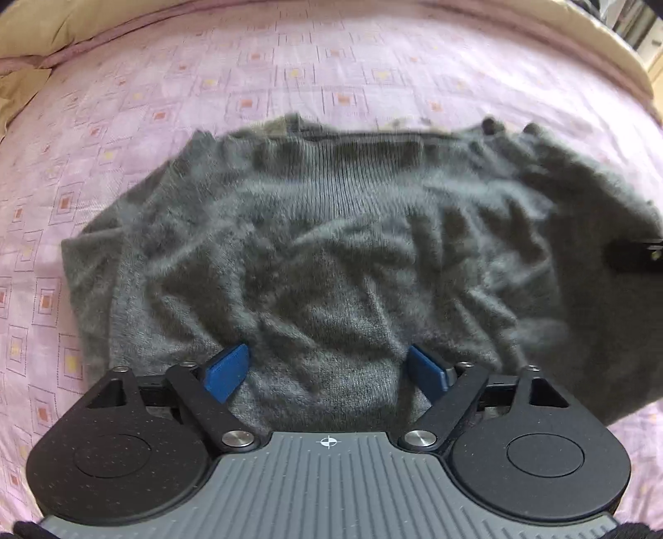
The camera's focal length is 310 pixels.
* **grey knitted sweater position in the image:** <331, 248>
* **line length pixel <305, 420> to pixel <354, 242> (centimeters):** 9.5
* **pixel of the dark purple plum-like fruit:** Not in the image.
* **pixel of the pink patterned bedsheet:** <289, 62>
